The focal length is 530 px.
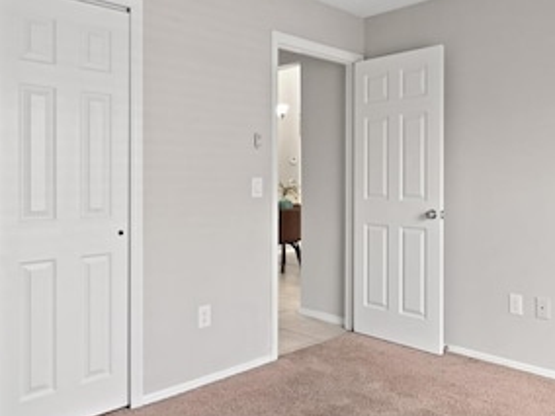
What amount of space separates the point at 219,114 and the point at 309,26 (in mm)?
1021

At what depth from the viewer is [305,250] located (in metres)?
4.71

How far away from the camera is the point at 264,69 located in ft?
11.4

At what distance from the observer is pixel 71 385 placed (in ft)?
9.33

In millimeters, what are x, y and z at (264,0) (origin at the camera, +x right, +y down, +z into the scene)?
(-59, -1356, 3441)

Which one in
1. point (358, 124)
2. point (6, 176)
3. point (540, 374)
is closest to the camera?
point (6, 176)

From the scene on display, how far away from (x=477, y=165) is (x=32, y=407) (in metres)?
2.82

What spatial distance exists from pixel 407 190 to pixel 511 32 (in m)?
1.27

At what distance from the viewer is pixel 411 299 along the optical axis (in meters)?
3.72

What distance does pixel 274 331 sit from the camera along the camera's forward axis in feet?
11.8

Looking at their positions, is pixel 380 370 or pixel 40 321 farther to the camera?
pixel 380 370

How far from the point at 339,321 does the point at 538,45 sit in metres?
2.59

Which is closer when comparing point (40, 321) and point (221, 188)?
point (40, 321)

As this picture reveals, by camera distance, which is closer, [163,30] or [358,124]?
[163,30]

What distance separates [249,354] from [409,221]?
1.41m

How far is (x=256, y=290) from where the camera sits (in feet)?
11.6

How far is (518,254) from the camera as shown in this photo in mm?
3188

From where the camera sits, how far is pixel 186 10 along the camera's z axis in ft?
10.2

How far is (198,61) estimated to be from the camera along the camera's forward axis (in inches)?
124

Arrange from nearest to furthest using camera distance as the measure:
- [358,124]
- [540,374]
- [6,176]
[6,176] → [540,374] → [358,124]

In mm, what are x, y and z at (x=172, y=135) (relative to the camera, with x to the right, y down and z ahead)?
(-559, -416, 3091)

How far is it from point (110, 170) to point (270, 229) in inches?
44.0

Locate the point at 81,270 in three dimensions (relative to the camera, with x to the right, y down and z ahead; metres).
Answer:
(-0.94, 0.30, 2.84)
